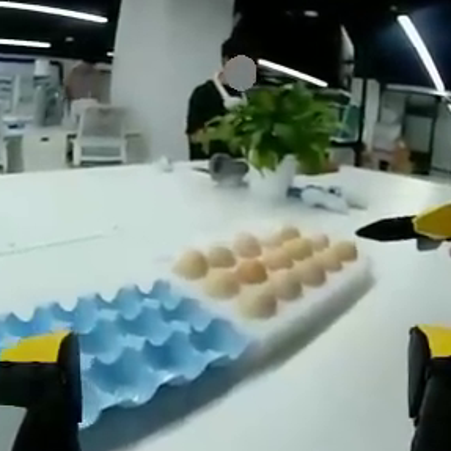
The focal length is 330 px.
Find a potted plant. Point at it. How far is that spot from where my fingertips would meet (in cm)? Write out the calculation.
Where the fingertips would meet: pixel (233, 307), depth ≈ 12.4 cm
Potted plant: pixel (282, 129), depth ≈ 86.7 cm
Forward = object depth - fingertip depth = 86.7 - 12.4 = 74.3 cm
Right of the fingertips ≈ 11.2 cm
Down from the fingertips ≈ -18.0 cm
Total distance = sqrt(forward^2 + right^2 + down^2) = sqrt(74.3^2 + 11.2^2 + (-18.0)^2) = 77.3 cm
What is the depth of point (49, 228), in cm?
53.8
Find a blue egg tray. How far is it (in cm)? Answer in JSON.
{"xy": [124, 354], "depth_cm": 22.8}
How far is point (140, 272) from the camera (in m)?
0.441
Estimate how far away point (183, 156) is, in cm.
362.7
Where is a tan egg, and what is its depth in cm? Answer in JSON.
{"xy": [190, 266], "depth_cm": 38.1}
